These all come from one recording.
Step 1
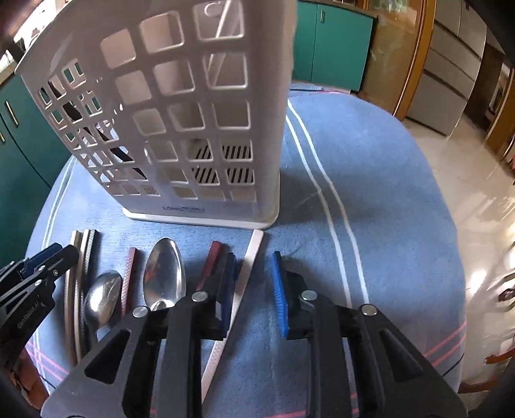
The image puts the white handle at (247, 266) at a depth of 127 mm.
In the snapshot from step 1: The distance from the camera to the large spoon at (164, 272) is 111 mm.
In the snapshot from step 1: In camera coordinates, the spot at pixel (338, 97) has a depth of 229 mm.
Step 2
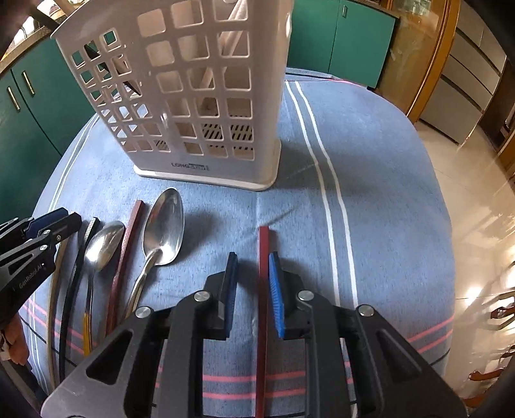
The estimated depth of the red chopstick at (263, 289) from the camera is 121 mm.
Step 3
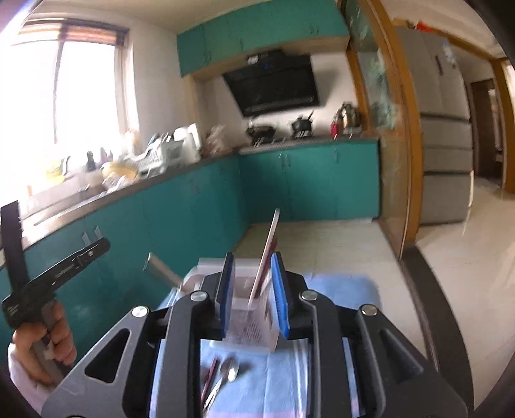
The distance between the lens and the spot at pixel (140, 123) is 1332 mm.
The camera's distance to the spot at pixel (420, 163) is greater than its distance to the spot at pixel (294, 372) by 647 mm.
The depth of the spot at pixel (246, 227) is 1929 mm.
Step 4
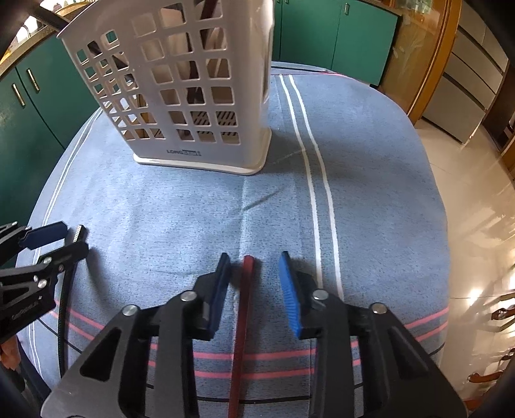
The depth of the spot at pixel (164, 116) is 117 mm.
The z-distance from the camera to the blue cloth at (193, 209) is 150 mm.
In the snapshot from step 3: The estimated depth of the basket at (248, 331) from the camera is 276 mm.
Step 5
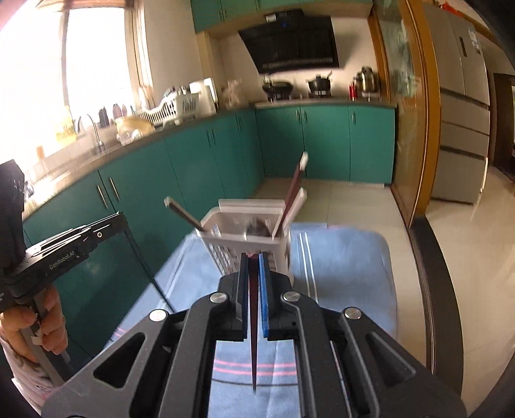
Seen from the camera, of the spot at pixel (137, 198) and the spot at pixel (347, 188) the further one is the spot at pixel (347, 188).
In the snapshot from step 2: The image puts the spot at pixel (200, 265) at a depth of 128 mm.
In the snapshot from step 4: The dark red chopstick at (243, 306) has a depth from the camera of 116 mm.
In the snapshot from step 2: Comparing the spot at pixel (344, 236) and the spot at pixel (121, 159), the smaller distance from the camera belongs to the spot at pixel (344, 236).
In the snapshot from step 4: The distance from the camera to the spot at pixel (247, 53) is 72 mm.
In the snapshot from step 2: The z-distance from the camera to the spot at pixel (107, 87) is 78 mm.
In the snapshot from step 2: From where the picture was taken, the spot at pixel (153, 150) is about 134 mm away.
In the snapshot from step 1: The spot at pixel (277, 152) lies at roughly 84 mm from the camera.
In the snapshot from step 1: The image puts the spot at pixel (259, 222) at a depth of 139 mm.
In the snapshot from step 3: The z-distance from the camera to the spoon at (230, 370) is 267 mm.
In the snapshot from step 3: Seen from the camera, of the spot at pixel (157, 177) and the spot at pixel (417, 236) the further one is the spot at pixel (417, 236).
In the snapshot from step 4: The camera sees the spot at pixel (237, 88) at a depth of 91 mm.
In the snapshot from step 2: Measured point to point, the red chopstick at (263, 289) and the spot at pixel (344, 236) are 70 mm apart.
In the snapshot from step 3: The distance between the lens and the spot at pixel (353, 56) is 1388 mm.
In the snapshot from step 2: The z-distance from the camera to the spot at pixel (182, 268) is 127 mm.
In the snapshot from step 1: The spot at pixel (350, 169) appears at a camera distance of 169 mm.
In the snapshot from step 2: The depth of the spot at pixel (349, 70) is 1161 mm.
